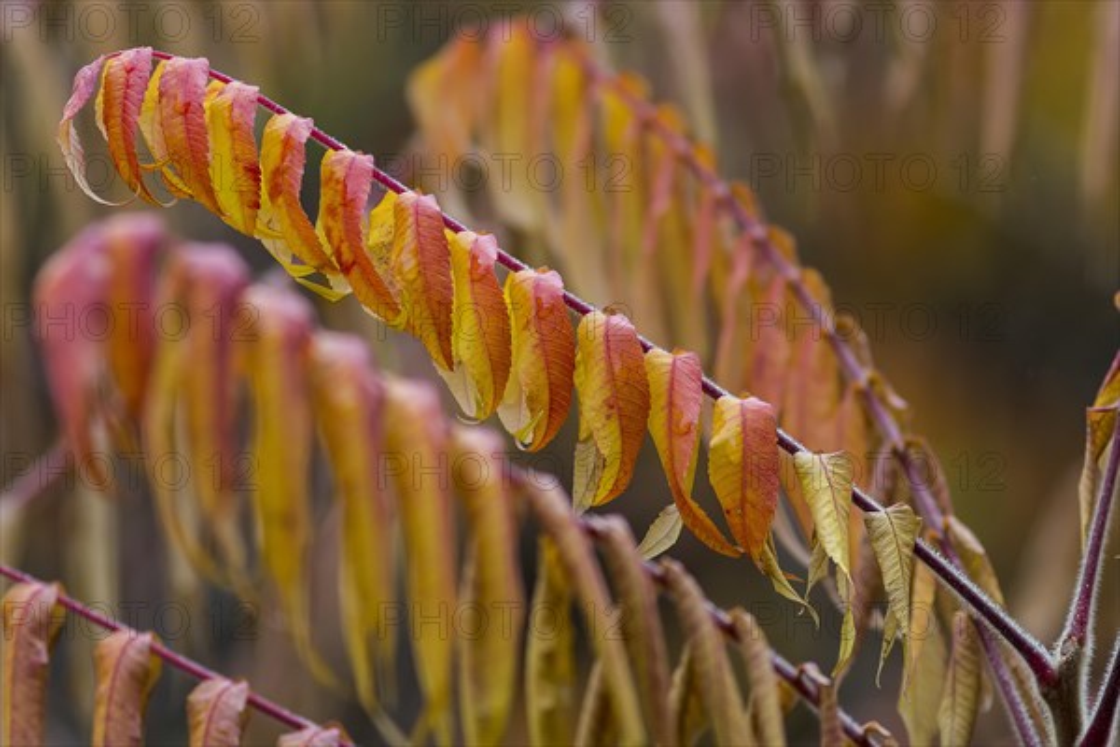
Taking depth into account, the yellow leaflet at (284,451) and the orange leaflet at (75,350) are 8.4 centimeters apart.
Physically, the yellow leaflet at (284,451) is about 9.1 centimeters in length.
